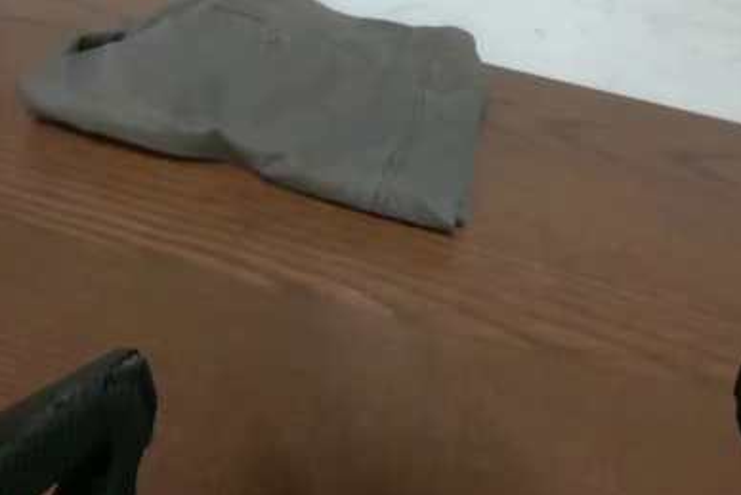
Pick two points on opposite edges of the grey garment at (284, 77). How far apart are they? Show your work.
Actual size: about 27.2 cm
Edges: (118, 30), (478, 133)
Apparent size = sqrt((478 - 118)^2 + (133 - 30)^2) = 374 px
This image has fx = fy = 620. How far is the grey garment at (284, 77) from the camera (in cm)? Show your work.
Depth = focal length * actual size / apparent size = 620 * 27.2 / 374 = 45.1 cm
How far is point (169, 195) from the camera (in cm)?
36.1
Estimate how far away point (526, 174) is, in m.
0.455
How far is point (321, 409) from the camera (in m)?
0.267
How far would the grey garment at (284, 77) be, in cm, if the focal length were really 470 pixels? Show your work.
Depth = focal length * actual size / apparent size = 470 * 27.2 / 374 = 34.2 cm
